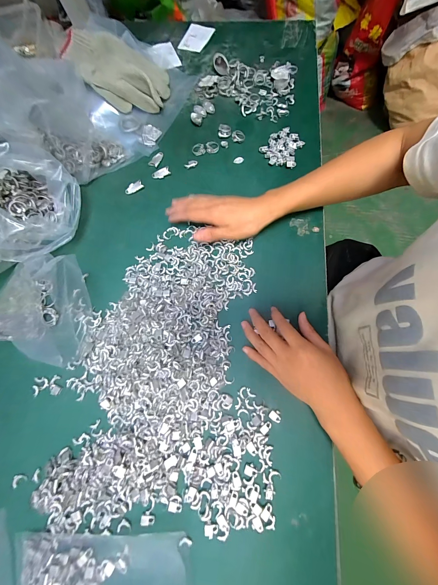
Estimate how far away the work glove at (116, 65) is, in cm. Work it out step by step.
Edge pixels: (70, 36), (163, 106)
Real size ≈ 20.6 cm
Size in pixels = √((163 - 70)² + (106 - 36)²) = 116 px
Focal length ≈ 240 px
Depth = focal length · real size / size in pixels = 240 · 20.6 / 116 = 42.6 cm
